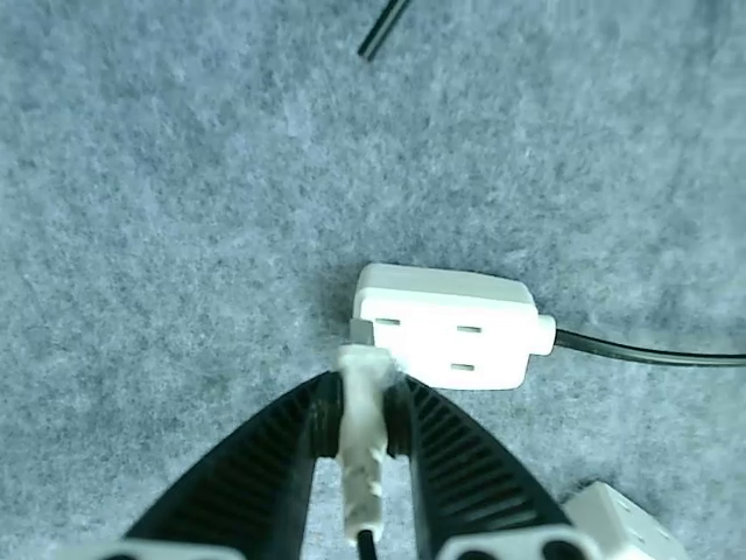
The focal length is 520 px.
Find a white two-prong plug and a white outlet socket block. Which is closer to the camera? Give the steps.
White two-prong plug: pixel (361, 467), depth ≈ 11.9 cm
White outlet socket block: pixel (448, 327), depth ≈ 14.0 cm
Depths: 11.9 < 14.0
Answer: white two-prong plug
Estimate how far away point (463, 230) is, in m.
0.151
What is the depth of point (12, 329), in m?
0.161
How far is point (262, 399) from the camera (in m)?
0.170
